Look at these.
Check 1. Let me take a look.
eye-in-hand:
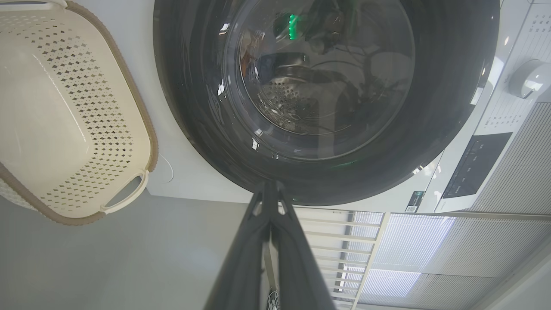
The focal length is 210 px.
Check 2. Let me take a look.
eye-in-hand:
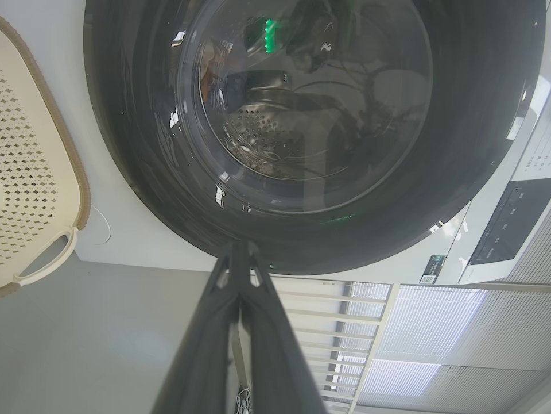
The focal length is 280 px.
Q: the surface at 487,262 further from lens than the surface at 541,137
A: yes
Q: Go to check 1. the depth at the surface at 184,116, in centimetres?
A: 32.1cm
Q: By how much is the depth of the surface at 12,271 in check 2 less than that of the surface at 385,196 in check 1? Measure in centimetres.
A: 12.2cm
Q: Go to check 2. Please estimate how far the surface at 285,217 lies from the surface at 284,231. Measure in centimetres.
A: 1.9cm
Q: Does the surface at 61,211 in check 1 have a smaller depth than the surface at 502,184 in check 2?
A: yes
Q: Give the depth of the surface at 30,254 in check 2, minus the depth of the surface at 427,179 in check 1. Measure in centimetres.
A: -6.4cm
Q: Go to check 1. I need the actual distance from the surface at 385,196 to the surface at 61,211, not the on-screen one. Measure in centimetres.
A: 54.2cm
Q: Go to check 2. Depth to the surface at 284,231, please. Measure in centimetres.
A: 38.5cm
